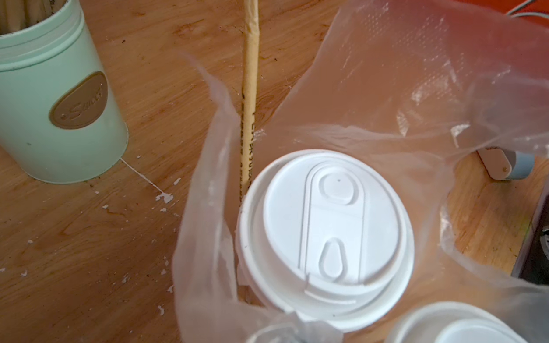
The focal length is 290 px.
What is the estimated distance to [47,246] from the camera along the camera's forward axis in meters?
0.284

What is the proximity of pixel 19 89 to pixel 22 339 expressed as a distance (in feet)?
0.597

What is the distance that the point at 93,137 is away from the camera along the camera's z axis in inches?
11.52

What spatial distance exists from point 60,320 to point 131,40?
1.133ft

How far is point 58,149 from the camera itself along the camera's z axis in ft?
0.917

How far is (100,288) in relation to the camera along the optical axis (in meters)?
0.272

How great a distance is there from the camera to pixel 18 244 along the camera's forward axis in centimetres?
28.2

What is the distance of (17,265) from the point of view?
0.273 metres

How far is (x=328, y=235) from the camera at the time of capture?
0.395 feet

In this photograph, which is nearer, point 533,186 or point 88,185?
point 88,185

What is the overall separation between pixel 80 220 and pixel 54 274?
0.049 metres

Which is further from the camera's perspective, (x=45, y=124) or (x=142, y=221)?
(x=142, y=221)

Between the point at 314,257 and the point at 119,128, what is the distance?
284 mm

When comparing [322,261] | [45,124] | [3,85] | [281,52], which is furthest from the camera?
[281,52]

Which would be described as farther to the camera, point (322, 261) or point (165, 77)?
point (165, 77)

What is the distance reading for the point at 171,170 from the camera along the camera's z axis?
1.126ft

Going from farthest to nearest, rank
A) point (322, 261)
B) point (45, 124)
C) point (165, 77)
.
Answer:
point (165, 77)
point (45, 124)
point (322, 261)

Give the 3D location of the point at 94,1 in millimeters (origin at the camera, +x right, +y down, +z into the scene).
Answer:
(-268, -238, 472)

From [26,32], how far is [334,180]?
22.1cm

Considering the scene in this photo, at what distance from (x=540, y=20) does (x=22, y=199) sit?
0.792 m

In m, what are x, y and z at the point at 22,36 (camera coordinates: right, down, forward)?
(-0.163, -0.082, 0.207)

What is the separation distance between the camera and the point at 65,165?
0.973ft

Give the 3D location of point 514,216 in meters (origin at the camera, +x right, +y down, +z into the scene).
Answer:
(0.337, 0.060, 0.387)
